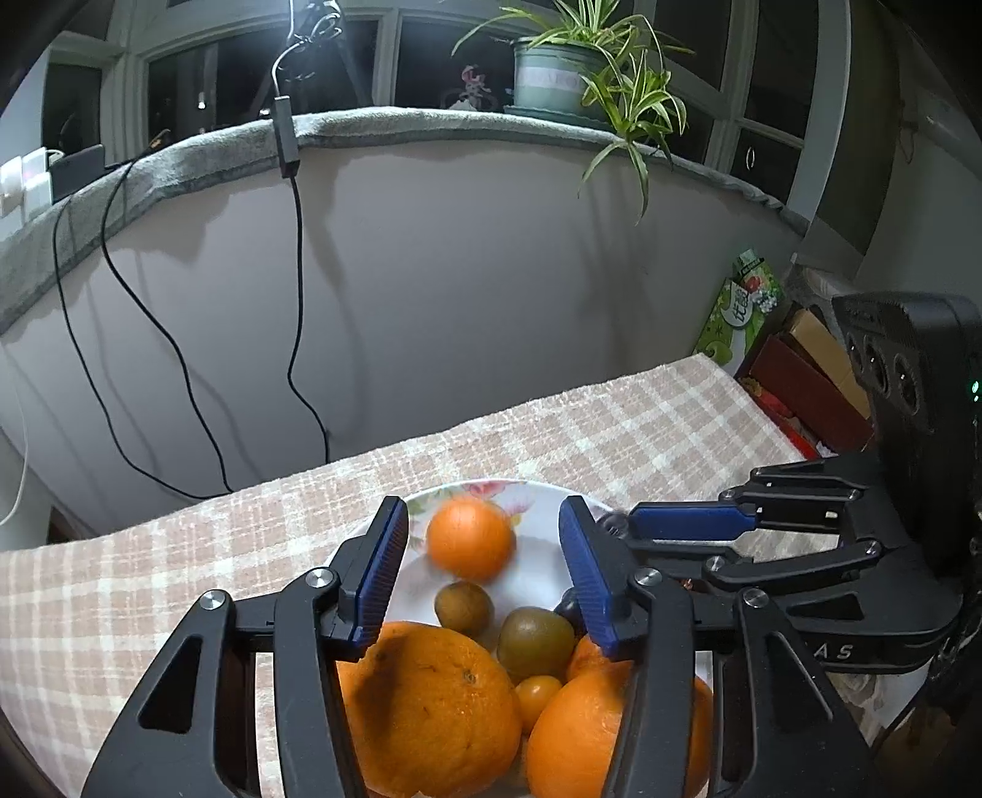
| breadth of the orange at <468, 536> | 4 centimeters |
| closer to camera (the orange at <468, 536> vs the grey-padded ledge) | the orange |
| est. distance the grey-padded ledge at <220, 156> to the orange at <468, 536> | 31 centimeters |
